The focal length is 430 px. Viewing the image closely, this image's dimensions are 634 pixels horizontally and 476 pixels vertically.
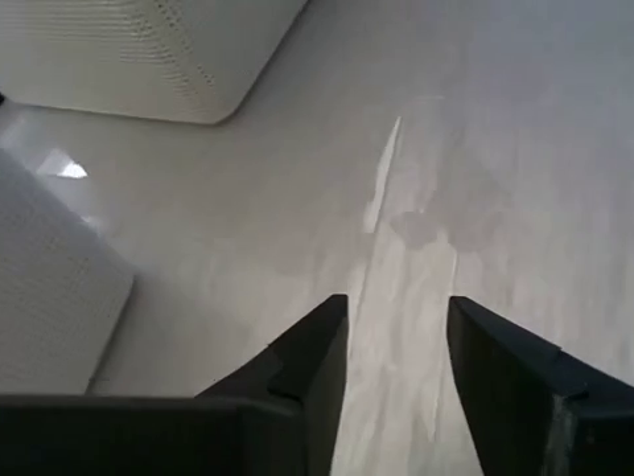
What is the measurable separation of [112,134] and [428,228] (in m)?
0.28

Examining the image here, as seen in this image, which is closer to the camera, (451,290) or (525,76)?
(451,290)

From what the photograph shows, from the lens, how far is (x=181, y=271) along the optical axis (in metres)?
0.27

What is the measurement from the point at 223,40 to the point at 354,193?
0.465 ft

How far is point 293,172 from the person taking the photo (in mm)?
286

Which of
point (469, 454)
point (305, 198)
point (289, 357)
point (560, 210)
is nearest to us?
point (289, 357)

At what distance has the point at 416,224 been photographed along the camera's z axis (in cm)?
24.0

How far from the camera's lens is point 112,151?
0.35 metres

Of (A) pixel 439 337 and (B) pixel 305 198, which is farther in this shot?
(B) pixel 305 198

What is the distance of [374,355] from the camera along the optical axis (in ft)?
0.69

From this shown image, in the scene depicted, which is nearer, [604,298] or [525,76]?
[604,298]

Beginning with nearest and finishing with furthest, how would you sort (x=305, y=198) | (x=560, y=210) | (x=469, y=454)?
(x=469, y=454), (x=560, y=210), (x=305, y=198)

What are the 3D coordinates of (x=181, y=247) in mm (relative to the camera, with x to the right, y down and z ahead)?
(-86, 6, 281)

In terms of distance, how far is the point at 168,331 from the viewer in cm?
25.1

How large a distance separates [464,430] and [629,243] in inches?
4.81

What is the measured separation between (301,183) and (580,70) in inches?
7.60

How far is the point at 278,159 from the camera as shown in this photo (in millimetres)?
297

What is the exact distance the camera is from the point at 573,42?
0.905 ft

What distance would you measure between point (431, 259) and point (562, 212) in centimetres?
7.4

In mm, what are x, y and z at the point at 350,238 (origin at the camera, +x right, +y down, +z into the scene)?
(20, 0, 247)

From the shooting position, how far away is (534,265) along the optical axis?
0.682 ft

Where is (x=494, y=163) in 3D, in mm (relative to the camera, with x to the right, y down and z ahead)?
(105, -44, 246)

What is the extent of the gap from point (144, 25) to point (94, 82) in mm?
99
